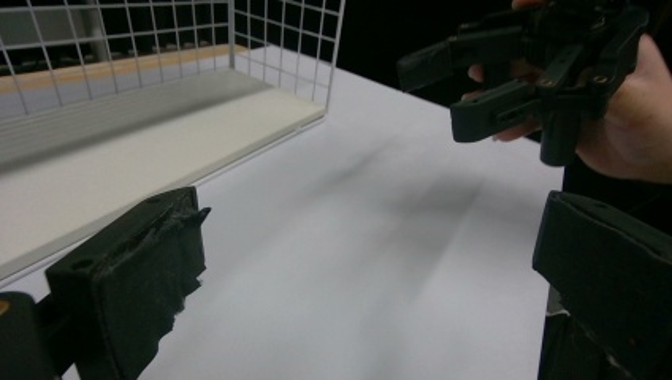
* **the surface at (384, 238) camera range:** 10.3in
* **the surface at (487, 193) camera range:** 13.3in
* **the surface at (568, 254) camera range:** 3.2in
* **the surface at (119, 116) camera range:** 12.2in
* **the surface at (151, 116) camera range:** 12.6in
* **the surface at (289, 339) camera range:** 7.3in
